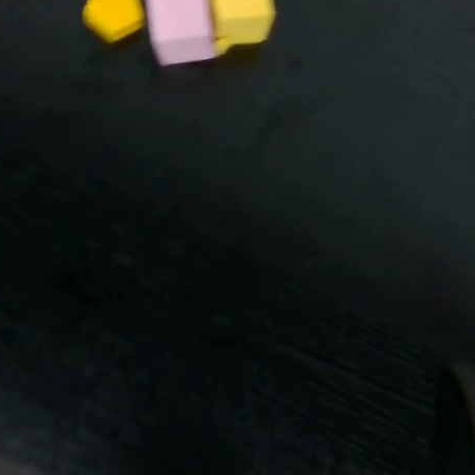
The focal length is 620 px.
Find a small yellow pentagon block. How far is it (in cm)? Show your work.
Pixel: (112, 9)
Opposite edges: (83, 12), (143, 12)
Span in pixels = 143 - 83 = 60 px
Physical span ≈ 4.0 cm
Distance = focal length * physical span / span in pixels = 620 * 4.0 / 60 = 41.3 cm
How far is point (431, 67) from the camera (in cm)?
45.1
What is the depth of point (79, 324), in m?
0.39
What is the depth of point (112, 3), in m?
0.43
